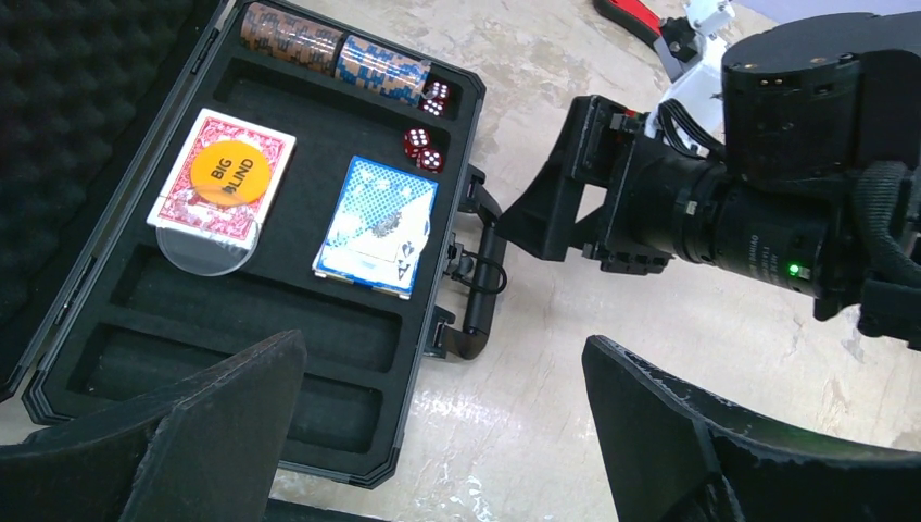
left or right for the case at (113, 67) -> The answer is left.
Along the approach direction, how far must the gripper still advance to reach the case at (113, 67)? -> Close to 0.209 m.
